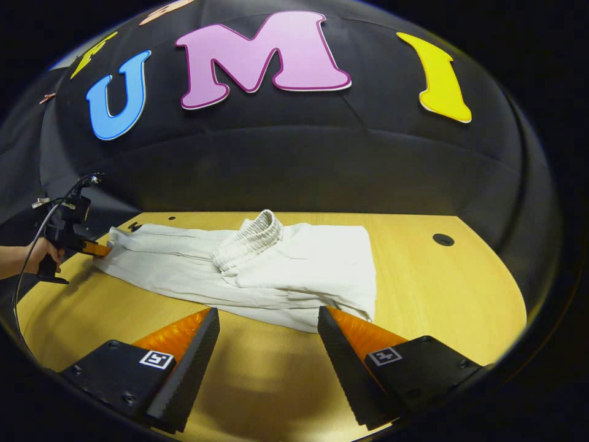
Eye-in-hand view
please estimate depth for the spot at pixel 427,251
30.9 centimetres

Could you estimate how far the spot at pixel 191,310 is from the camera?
23.3 centimetres

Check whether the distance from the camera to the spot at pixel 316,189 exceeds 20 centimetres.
yes

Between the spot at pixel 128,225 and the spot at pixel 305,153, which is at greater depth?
the spot at pixel 128,225

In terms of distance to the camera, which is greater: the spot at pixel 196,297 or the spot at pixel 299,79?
the spot at pixel 299,79

